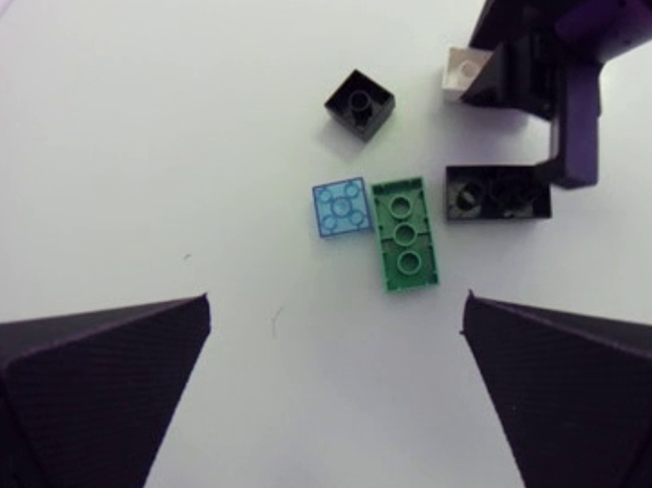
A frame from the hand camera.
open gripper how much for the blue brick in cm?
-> 3.1 cm
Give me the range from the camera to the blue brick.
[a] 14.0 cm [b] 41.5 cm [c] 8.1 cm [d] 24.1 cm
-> d
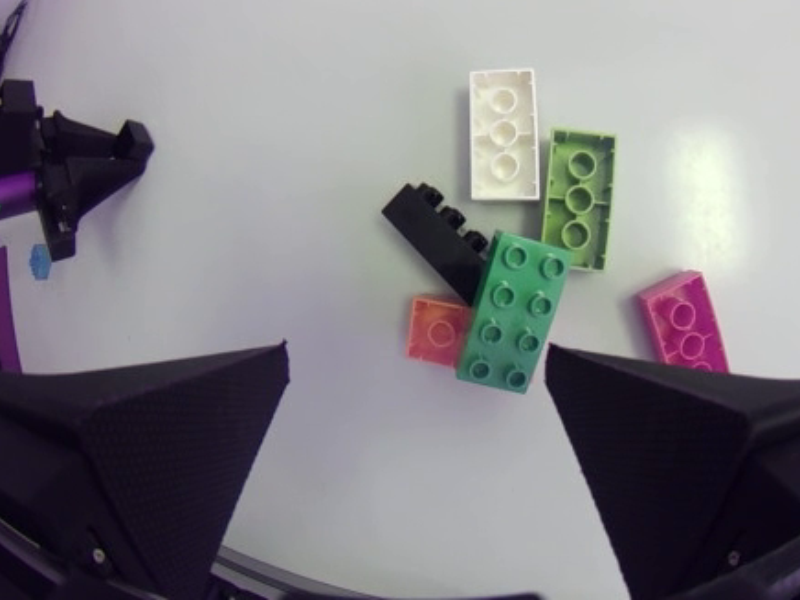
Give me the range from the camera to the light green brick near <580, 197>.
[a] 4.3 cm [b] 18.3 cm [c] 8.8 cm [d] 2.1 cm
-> b
